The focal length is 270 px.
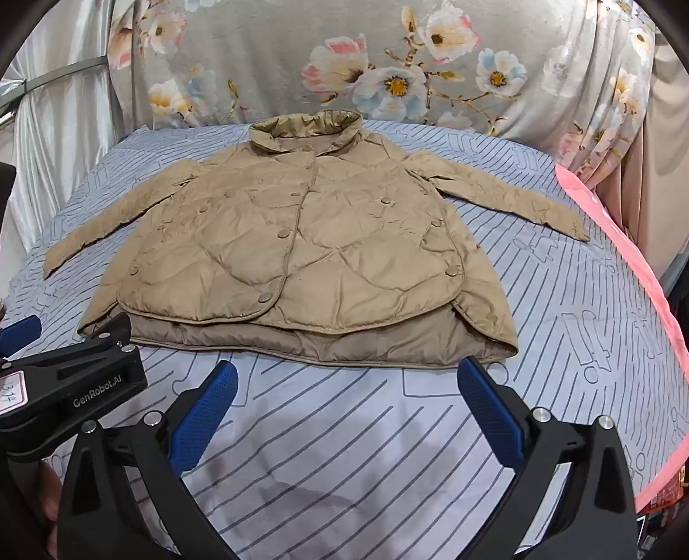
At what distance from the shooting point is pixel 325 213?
31.3 cm

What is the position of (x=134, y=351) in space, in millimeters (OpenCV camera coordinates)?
(-91, 31, 87)

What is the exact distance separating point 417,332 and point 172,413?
199 mm

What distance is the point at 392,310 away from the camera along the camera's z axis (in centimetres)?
23.0

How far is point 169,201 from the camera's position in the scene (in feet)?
1.278

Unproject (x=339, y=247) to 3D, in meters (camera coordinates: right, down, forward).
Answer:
(-0.005, -0.034, 0.286)

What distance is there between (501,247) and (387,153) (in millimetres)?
309

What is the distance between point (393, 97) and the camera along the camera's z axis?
623 mm

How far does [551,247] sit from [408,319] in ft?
1.095

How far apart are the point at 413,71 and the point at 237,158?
51.8cm

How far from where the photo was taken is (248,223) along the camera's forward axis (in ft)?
0.982

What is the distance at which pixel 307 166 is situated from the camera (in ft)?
1.600

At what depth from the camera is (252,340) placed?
0.217m

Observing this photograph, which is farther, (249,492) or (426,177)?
(426,177)

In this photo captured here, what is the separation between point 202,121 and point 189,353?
0.803 meters

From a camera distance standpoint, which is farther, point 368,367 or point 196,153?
point 196,153

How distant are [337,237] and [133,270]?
0.273 m

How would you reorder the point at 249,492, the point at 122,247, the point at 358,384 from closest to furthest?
the point at 249,492 < the point at 358,384 < the point at 122,247

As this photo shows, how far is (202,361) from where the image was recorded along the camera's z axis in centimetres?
21.3

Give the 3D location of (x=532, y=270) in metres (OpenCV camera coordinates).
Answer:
(0.265, -0.014, 0.310)

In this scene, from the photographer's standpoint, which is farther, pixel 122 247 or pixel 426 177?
pixel 426 177

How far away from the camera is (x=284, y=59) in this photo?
0.520 meters

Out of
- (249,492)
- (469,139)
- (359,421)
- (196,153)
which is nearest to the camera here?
(249,492)
